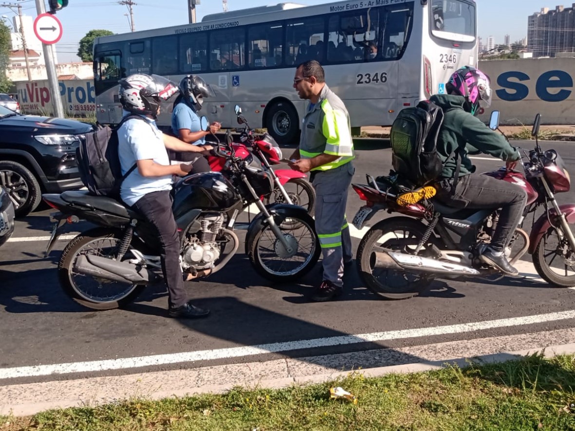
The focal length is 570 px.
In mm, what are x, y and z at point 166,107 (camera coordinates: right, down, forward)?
(-3800, -3394, 17953)

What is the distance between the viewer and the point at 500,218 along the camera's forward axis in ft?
14.5

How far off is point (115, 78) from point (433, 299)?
17779 millimetres

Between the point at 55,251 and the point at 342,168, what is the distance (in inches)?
136

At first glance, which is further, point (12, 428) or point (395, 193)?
point (395, 193)

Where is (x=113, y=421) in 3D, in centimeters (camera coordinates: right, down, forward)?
(-90, 106, 294)

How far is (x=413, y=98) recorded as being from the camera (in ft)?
44.3

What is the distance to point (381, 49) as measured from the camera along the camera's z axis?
13836mm

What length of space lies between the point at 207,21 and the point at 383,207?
14798mm

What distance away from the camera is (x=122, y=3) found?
64.2 m

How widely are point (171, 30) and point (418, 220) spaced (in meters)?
15.5

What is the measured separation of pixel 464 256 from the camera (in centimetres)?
451

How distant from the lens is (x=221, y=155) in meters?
4.67

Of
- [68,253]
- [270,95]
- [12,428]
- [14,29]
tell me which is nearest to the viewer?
[12,428]

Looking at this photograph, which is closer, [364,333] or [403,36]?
[364,333]

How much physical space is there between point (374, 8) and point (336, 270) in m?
10.7

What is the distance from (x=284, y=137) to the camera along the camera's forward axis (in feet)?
53.6

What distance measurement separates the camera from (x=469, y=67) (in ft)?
14.6

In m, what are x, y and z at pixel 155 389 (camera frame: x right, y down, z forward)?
(-0.77, 1.01, 3.31)

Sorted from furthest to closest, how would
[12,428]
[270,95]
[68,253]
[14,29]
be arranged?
[14,29], [270,95], [68,253], [12,428]

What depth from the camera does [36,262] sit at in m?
5.82

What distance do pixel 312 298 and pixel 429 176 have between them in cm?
138

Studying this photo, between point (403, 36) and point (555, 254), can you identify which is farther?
point (403, 36)
